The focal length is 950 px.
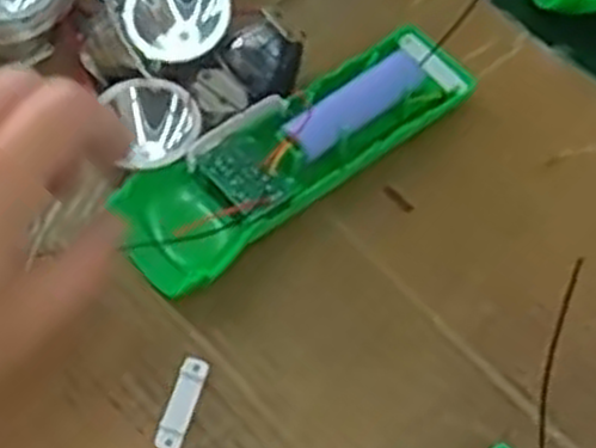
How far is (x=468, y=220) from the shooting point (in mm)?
397

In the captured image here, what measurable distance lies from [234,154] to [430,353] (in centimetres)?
10.7

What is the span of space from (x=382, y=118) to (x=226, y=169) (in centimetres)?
7.0

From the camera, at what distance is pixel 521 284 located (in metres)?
0.387

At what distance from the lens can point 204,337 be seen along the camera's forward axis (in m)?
0.359

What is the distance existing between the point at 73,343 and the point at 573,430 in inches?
7.29

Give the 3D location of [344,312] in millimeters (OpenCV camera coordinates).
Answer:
(17, 34, 372)

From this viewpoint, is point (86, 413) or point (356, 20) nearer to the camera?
point (86, 413)

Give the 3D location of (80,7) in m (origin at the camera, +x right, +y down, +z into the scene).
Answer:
(-0.093, -0.093, 0.399)

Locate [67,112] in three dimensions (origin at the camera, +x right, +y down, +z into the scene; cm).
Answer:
(-6.8, -3.3, 27.4)

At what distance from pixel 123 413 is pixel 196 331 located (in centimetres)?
4.2

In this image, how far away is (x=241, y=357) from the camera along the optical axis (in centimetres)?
35.8

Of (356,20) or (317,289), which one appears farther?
(356,20)

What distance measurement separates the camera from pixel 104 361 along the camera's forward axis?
348mm

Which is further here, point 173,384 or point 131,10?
point 131,10

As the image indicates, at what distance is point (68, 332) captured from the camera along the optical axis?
0.347 meters

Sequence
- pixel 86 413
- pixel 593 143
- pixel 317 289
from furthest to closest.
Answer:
1. pixel 593 143
2. pixel 317 289
3. pixel 86 413

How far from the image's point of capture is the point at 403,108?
39.8 centimetres

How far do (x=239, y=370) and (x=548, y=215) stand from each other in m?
0.142

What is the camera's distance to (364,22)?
436 millimetres

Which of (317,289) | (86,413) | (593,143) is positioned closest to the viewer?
(86,413)

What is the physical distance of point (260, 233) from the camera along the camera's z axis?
0.364 m

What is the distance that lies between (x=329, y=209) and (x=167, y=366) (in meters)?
0.094
